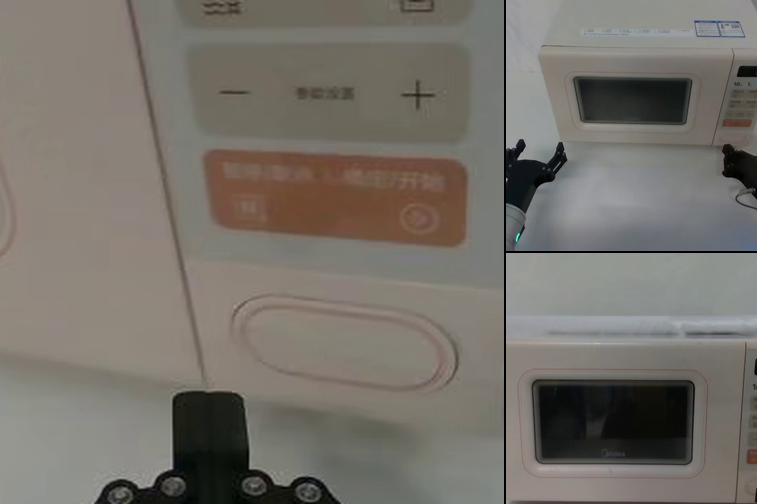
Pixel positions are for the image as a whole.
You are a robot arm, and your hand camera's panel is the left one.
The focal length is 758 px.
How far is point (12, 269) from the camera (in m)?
0.228
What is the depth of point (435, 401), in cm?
19.3
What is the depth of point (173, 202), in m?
0.190
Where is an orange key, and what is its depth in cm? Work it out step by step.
Pixel: (331, 200)
Edge pixels: (208, 192), (466, 203)
Size in the image = sqrt((466 - 208)**2 + (203 - 192)**2) = 258 px
Actual size ~ 5.9 cm
Distance from the camera = focal length * actual size / size in the image = 758 * 5.9 / 258 = 17.3 cm
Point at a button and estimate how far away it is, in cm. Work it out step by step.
Pixel: (343, 342)
Edge pixels: (234, 328), (453, 359)
Size in the image = sqrt((453 - 234)**2 + (359 - 328)**2) = 221 px
Actual size ~ 5.6 cm
Distance from the camera = focal length * actual size / size in the image = 758 * 5.6 / 221 = 19.2 cm
